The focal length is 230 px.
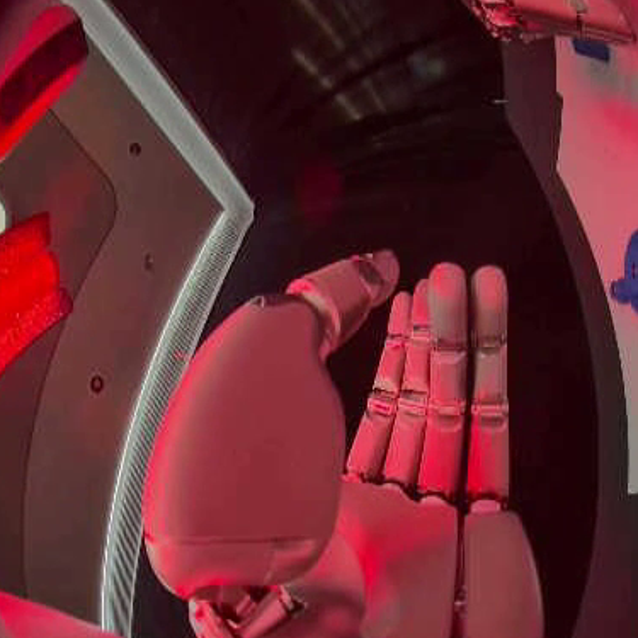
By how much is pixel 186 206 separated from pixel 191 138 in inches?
19.01

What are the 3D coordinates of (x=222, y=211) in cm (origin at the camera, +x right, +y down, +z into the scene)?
(-79.5, -71.2, 174.9)

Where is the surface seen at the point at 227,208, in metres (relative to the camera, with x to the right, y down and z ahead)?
(-0.762, -0.741, 1.773)

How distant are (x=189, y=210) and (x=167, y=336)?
75.6 cm

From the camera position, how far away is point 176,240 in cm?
145.7

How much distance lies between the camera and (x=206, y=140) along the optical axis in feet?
5.29

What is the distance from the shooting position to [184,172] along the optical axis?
58.42 inches

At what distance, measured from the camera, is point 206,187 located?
163.7 cm

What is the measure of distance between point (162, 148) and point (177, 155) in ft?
0.42

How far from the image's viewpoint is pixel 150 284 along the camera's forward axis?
4.330 ft

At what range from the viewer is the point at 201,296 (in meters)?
1.53

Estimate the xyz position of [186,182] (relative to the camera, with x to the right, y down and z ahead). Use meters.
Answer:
(-1.008, -0.842, 1.503)

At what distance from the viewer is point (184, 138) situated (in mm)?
1455

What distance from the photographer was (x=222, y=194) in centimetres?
173.5

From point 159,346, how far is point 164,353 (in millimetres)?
54

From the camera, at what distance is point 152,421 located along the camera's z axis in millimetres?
1237
